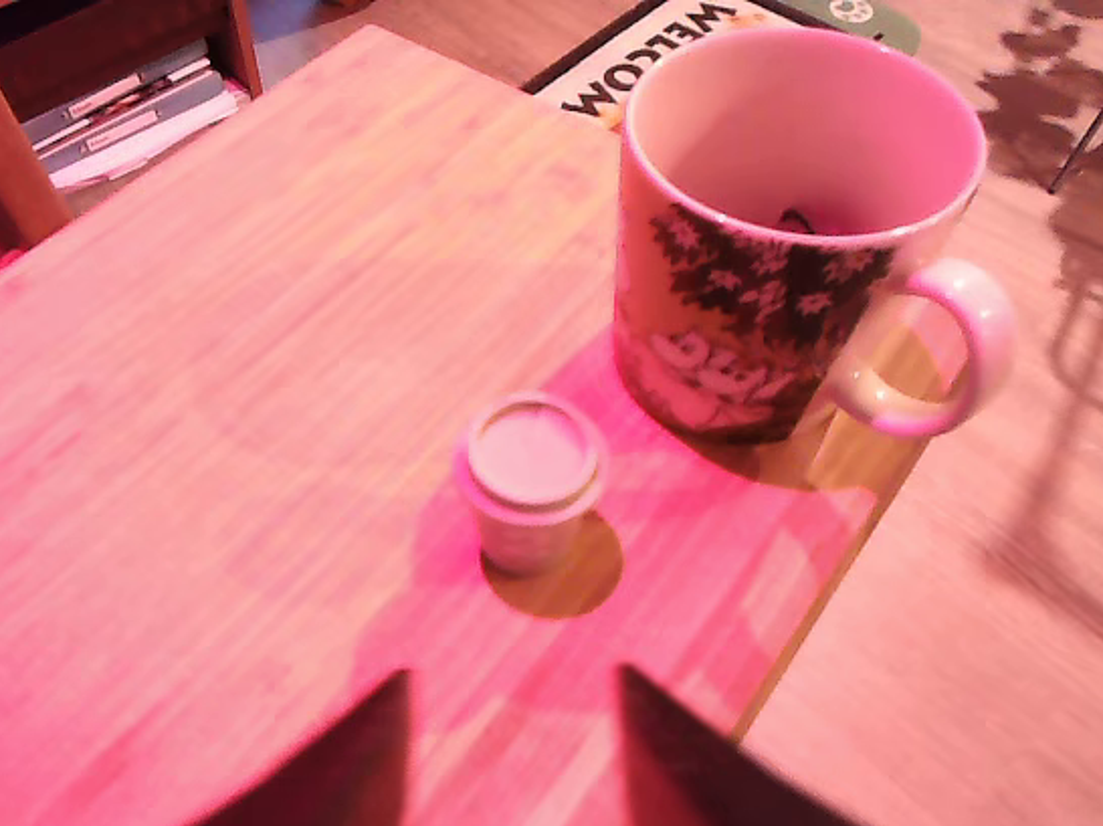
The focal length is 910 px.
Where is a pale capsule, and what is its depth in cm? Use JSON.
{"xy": [532, 477], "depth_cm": 20.9}
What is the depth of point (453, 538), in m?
0.247
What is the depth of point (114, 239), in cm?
31.0
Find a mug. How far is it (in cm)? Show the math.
Position in the image: (772, 245)
Edge pixels: (619, 240), (950, 228)
Apparent size = sqrt((950 - 619)^2 + (240 - 228)^2) = 331 px
Real size: about 7.4 cm
Depth = focal length * real size / apparent size = 910 * 7.4 / 331 = 20.3 cm
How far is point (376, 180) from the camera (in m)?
0.327
